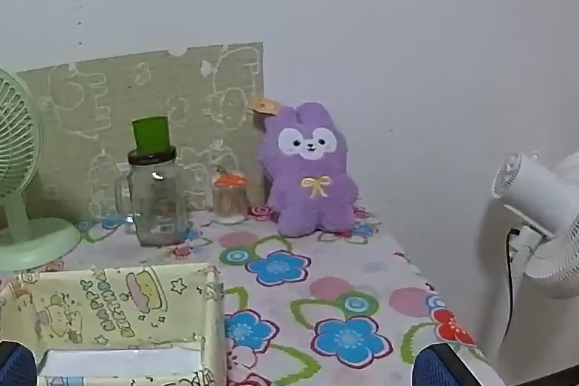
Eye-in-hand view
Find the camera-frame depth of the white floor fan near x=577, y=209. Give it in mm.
Estimated at 605 mm.
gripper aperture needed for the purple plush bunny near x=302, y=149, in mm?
Maybe 119 mm.
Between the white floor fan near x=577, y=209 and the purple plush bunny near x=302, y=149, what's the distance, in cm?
Looks like 49.9 cm.
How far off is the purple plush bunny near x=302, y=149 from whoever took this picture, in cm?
67.1 cm.
